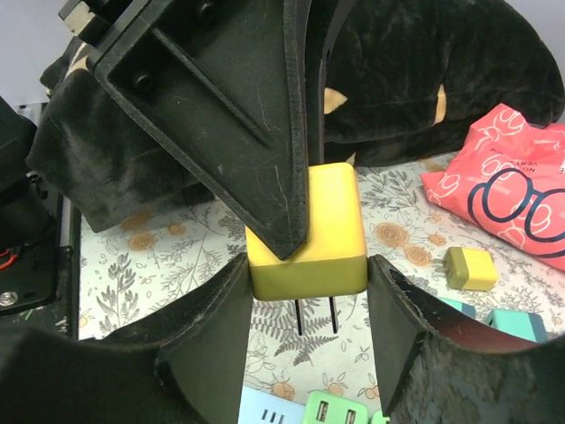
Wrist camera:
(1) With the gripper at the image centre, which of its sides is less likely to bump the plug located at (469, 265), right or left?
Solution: Left
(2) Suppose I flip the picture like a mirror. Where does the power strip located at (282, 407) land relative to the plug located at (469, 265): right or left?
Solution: Right
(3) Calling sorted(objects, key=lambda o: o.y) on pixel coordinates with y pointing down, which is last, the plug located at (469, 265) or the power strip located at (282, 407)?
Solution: The power strip
